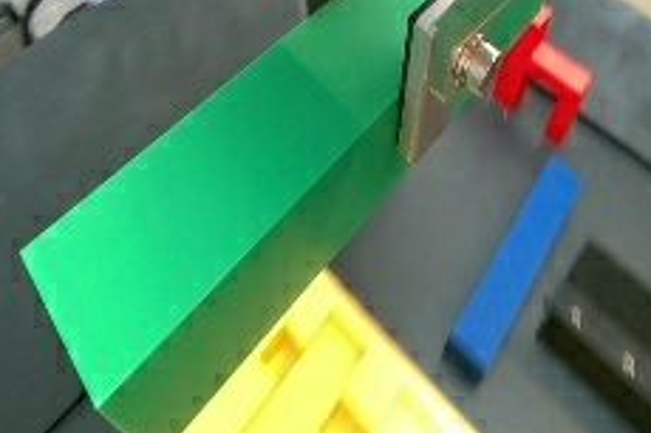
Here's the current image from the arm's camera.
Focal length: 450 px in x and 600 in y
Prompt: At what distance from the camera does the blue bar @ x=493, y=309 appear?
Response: 386 millimeters

